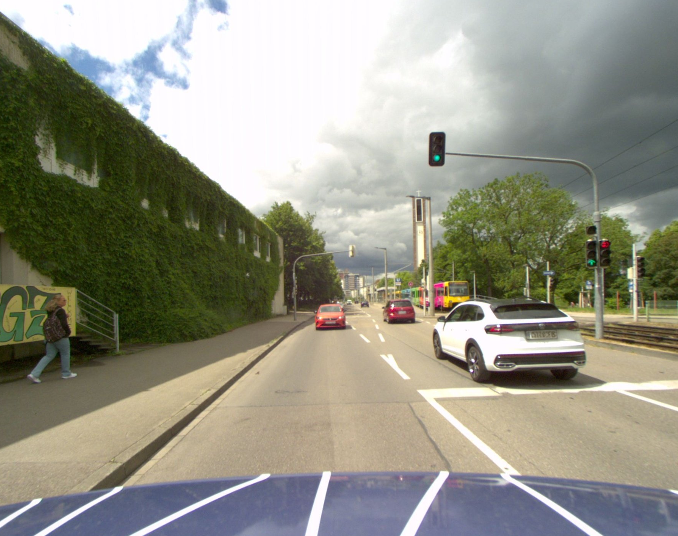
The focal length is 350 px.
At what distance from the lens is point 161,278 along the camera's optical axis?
13727 mm

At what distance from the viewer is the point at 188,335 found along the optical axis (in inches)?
503

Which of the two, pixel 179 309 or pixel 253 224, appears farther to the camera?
pixel 253 224

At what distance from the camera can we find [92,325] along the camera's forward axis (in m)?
10.3

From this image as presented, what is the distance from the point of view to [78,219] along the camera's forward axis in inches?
397

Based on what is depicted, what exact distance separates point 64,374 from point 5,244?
12.9 feet

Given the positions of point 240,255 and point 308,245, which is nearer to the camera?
point 240,255

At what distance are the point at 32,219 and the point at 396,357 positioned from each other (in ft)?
33.3

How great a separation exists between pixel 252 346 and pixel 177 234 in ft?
21.3

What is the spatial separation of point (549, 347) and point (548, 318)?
2.04 feet

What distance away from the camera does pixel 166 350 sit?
11257 millimetres

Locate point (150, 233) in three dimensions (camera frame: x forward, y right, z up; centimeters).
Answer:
(1336, -734, 131)

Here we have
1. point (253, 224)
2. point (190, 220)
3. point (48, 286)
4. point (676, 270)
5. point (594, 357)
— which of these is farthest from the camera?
point (676, 270)

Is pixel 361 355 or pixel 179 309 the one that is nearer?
pixel 361 355

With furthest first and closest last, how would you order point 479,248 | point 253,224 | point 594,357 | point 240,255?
1. point 479,248
2. point 253,224
3. point 240,255
4. point 594,357

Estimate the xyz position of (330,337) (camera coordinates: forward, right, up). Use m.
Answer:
(16.28, -0.44, -3.34)

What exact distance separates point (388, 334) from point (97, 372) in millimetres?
11767

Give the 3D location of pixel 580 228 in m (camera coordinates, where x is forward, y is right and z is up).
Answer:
(43.64, 29.06, 4.54)

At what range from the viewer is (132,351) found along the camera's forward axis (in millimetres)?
10836

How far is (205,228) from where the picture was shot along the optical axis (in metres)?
18.9

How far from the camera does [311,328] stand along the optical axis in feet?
70.1

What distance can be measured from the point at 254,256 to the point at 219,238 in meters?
7.02

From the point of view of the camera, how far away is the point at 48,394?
5.95m
